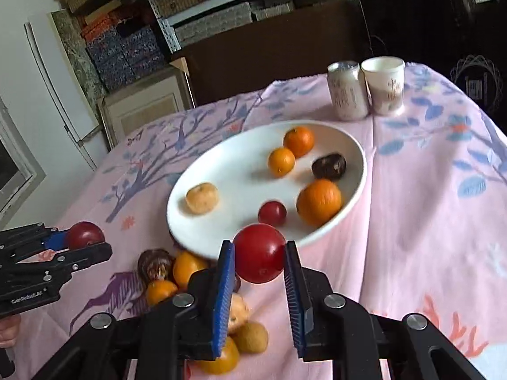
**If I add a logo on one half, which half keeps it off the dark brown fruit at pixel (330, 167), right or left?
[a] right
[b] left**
[b] left

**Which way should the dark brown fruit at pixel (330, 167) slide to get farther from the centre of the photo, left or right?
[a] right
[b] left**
[a] right

